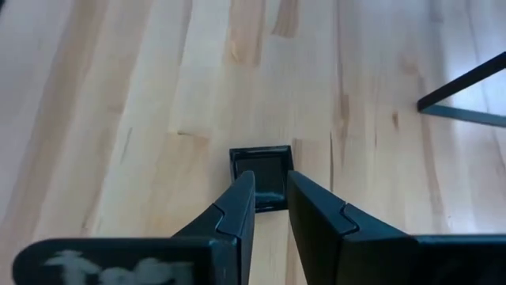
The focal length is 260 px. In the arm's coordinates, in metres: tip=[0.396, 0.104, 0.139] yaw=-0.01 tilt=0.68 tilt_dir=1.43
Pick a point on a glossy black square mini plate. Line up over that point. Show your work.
Glossy black square mini plate: pixel (267, 161)
Spot straight below the gripper: (246, 207)
Gap right in the picture: about 0.019 m
Gap up in the picture: about 0.042 m
Picture right, in the arm's axes = (cos(yaw), sin(yaw)) = (cos(-0.01), sin(-0.01)) = (1.000, -0.010)
Picture up, in the arm's axes = (-sin(yaw), cos(yaw)) = (0.010, 1.000)
Move = gap right * picture right + gap up * picture up = 0.019 * (1.000, -0.010) + 0.042 * (0.010, 1.000) = (0.019, 0.042) m
Target = tip + move = (0.396, 0.104) + (0.019, 0.042) = (0.415, 0.146) m
Distance to move = sqrt(0.019^2 + 0.042^2) = 0.046 m
Lined up before moving (within 0.02 m)? 0.046 >= 0.02, so no
